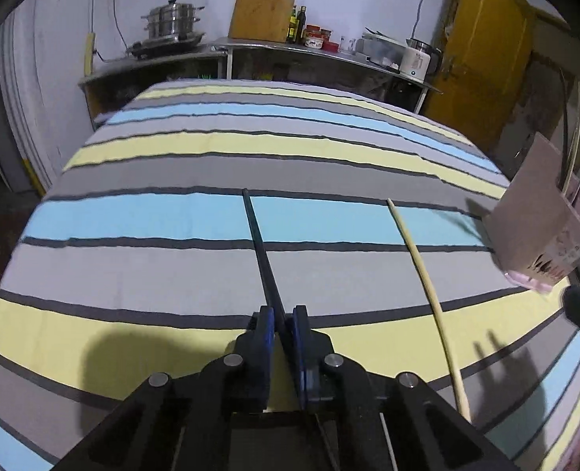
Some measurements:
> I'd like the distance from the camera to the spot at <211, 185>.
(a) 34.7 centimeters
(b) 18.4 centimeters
(b) 18.4 centimeters
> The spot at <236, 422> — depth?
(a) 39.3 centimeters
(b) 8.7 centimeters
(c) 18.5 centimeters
(b) 8.7 centimeters
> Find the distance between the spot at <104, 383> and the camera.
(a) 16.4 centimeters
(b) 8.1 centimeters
(b) 8.1 centimeters
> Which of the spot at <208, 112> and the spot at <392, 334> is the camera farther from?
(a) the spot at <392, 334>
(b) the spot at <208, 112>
(b) the spot at <208, 112>
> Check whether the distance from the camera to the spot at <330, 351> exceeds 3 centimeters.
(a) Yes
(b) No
(a) Yes
